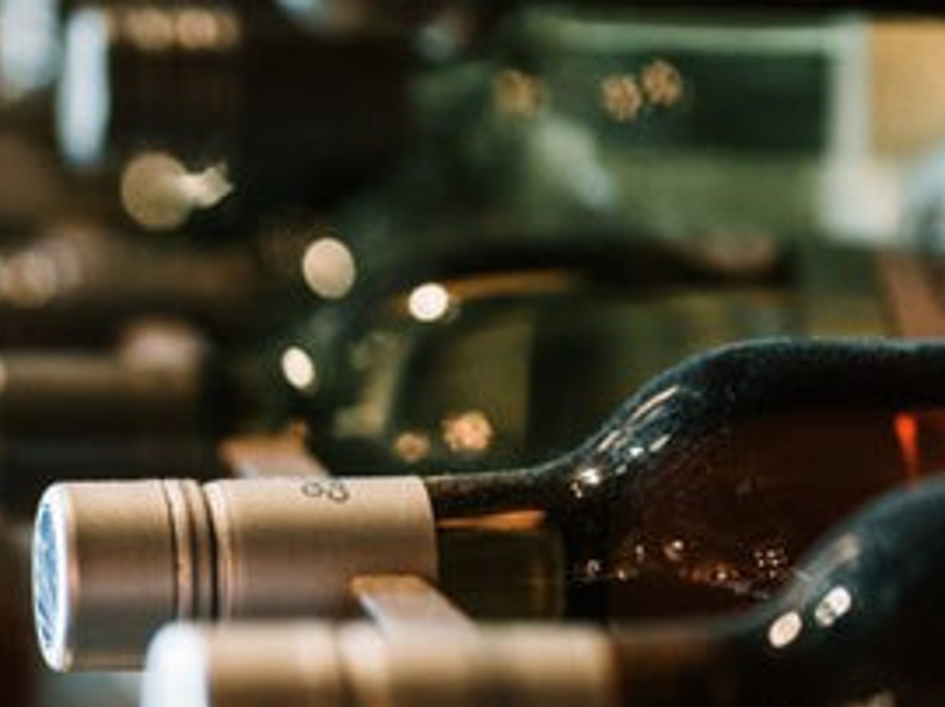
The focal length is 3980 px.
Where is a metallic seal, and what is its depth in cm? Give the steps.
Location: (211, 554)
Edge pixels: (36, 582), (432, 519)
Span in the image = sqrt((432 - 36)**2 + (582 - 519)**2) = 401 px
Actual span ~ 5.5 cm
Depth = focal length * actual span / span in the image = 3980 * 5.5 / 401 = 54.6 cm
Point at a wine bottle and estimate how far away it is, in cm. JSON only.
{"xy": [12, 425], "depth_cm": 69.7}
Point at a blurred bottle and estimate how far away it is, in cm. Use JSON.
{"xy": [82, 292], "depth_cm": 84.5}
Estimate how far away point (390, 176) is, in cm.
87.3
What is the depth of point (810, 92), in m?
0.80
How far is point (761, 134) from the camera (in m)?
0.80
